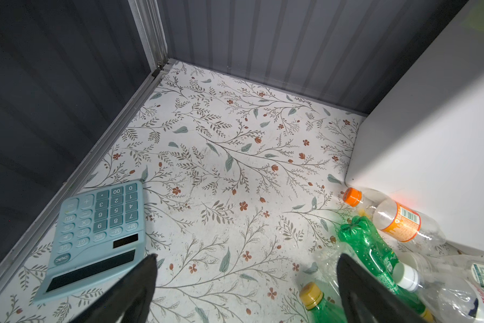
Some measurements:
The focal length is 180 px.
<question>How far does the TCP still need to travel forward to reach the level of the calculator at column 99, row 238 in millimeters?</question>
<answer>approximately 130 mm</answer>
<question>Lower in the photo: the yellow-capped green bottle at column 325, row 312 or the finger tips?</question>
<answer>the yellow-capped green bottle at column 325, row 312</answer>
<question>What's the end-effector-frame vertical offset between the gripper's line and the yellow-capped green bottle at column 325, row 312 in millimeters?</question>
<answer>197 mm down</answer>
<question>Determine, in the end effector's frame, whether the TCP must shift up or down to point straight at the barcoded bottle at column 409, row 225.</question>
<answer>down</answer>
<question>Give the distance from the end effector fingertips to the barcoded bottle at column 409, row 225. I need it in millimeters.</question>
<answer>approximately 347 mm</answer>
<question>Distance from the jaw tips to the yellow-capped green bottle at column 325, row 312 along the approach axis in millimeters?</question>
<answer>approximately 73 mm</answer>
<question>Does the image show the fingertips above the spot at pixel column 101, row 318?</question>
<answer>yes</answer>
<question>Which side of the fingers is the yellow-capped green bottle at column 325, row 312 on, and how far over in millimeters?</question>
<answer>111 mm right</answer>
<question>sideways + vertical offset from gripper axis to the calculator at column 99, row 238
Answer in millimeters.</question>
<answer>211 mm left / 124 mm down</answer>
